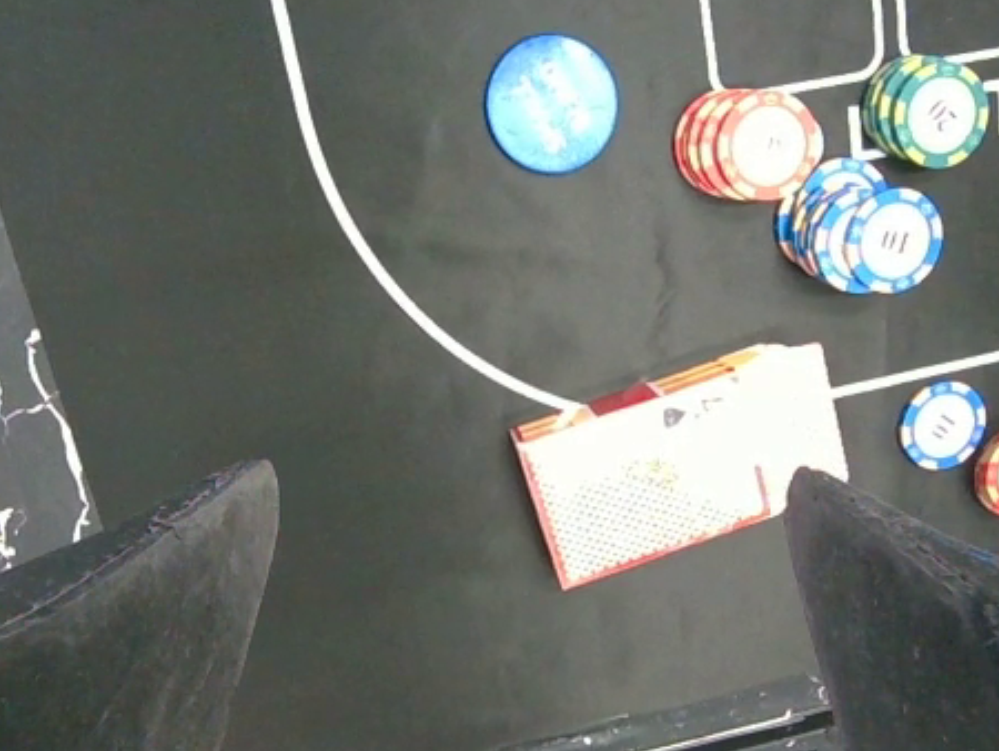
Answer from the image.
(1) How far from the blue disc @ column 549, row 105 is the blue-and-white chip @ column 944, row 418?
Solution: 21.7cm
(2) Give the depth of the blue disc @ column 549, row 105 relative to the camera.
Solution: 31.8cm
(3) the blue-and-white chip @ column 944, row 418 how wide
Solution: 4.0cm
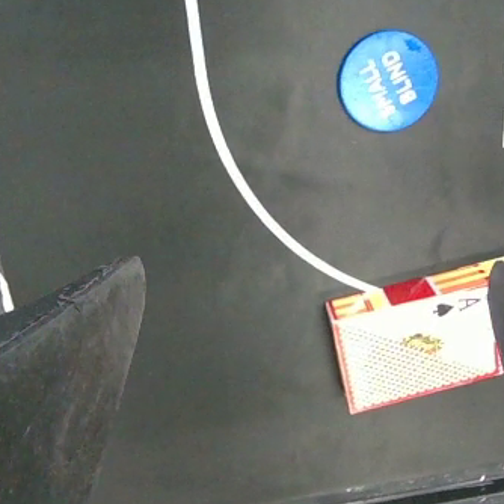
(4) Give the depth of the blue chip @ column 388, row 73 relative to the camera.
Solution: 28.5cm
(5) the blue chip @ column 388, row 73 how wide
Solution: 4.9cm
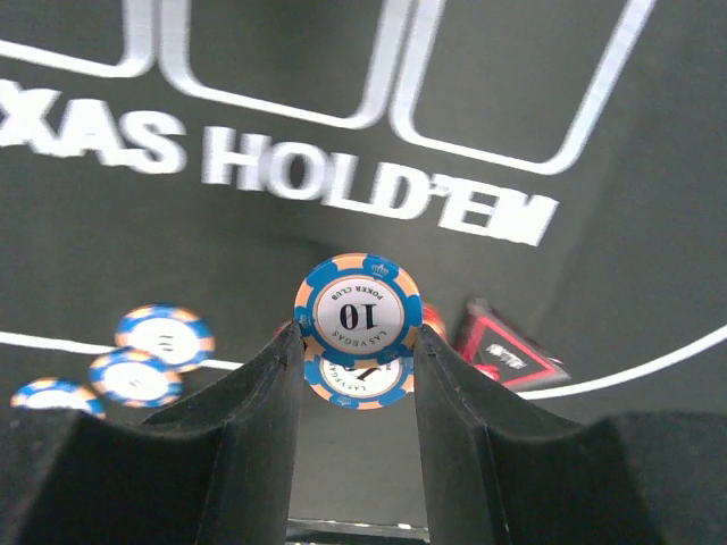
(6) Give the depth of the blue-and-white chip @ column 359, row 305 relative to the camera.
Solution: 13.6cm
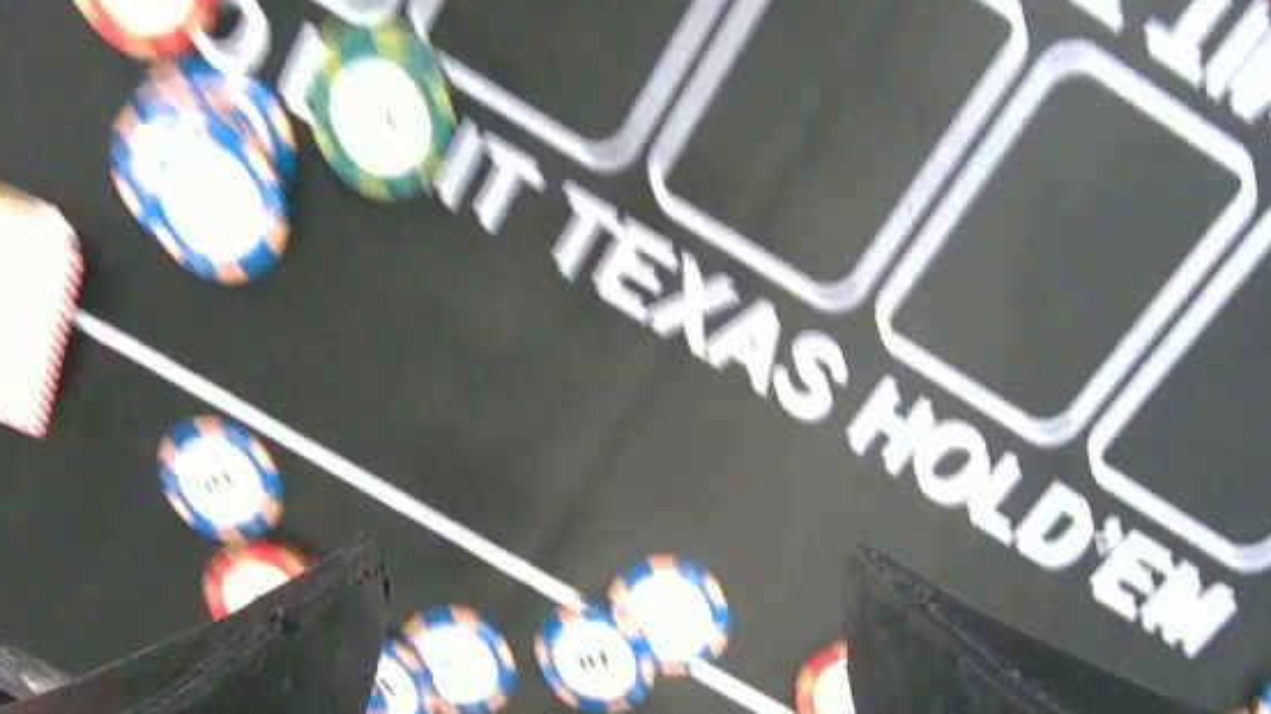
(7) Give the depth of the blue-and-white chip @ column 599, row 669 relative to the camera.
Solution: 30.8cm
